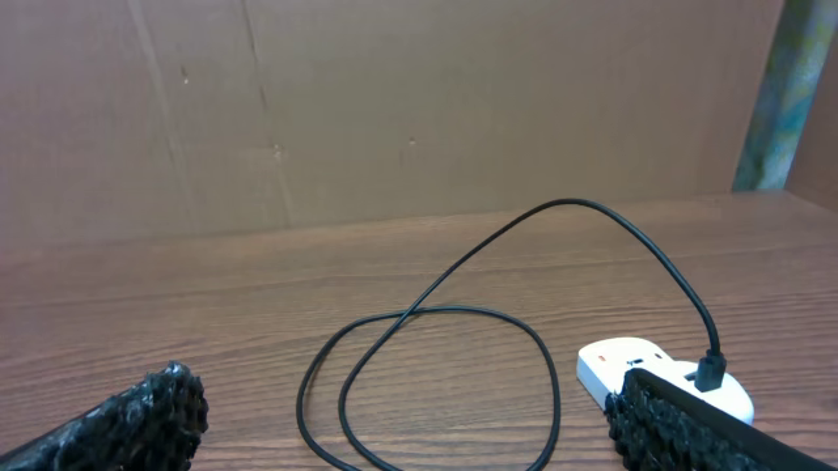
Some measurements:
How far forward must the end effector still travel before its fingertips come level with the black plug? Answer in a sentence. It's 11.3 centimetres.
In which lateral direction, left or right, does the black plug sit relative to the gripper? Tell me briefly. My answer: right.
